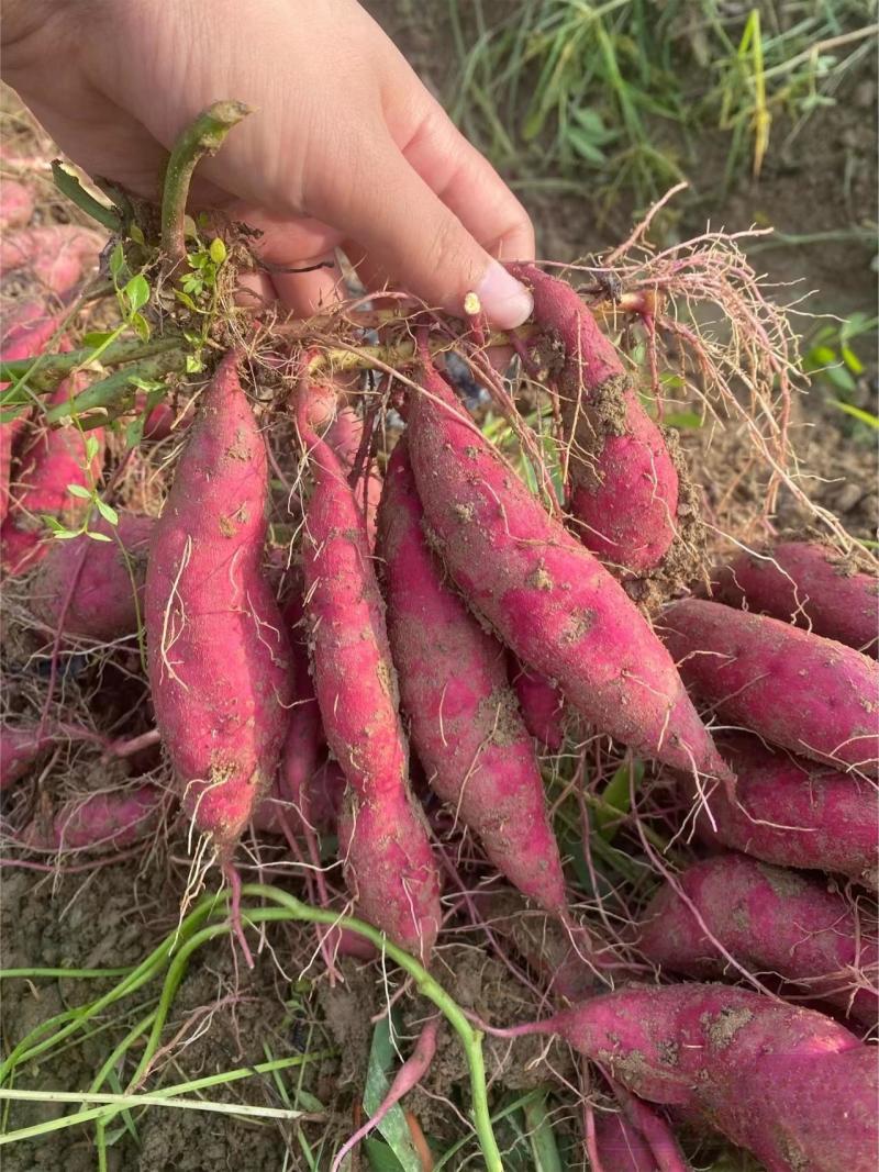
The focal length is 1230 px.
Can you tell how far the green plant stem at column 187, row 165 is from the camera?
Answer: Around 312 mm.
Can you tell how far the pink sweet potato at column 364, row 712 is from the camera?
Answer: Around 336 mm.
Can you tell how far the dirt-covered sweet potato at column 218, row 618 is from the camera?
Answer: Around 340 mm.
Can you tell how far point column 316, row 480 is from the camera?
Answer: Around 352 mm.
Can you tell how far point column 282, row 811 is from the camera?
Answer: Around 366 mm.
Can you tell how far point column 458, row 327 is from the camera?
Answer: Around 365 mm.
